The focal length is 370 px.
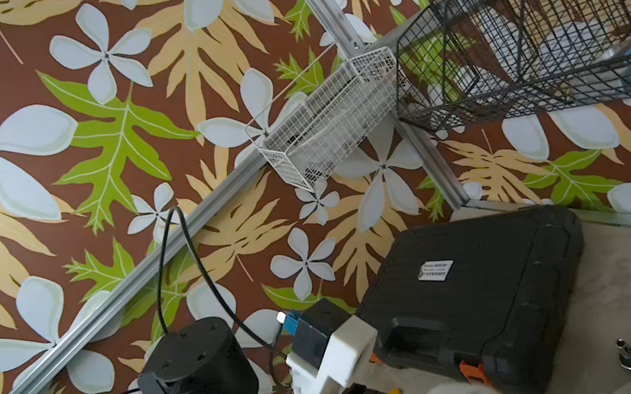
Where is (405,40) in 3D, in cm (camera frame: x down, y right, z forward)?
(-24.8, 15.6, 63.6)

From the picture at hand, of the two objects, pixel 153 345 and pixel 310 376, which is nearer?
pixel 310 376

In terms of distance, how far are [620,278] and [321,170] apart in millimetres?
458

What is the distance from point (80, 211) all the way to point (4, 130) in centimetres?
15.2

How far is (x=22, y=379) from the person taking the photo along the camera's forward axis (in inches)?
25.35

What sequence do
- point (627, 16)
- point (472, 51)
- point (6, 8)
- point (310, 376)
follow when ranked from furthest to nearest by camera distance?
point (6, 8), point (472, 51), point (627, 16), point (310, 376)

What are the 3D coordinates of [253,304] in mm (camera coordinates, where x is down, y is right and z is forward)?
(208, -123, 768)

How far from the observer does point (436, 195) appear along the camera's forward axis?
0.903 metres

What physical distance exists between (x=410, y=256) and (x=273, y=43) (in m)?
0.476

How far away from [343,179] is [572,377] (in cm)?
52.9

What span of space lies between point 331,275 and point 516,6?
574 mm

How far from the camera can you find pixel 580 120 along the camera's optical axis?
0.509m

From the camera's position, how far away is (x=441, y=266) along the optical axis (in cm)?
62.5

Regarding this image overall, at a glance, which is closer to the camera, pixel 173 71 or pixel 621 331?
pixel 621 331

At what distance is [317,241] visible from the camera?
80.8 cm

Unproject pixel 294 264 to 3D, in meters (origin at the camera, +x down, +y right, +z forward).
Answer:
(0.135, -0.042, 0.793)

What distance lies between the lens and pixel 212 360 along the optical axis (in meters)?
0.262

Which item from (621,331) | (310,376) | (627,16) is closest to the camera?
(310,376)

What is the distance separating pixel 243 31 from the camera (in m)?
0.737

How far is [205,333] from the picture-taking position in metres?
0.291

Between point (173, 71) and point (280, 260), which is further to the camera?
point (280, 260)

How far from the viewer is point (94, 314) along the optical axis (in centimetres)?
65.0

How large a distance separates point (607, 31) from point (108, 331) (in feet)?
2.781
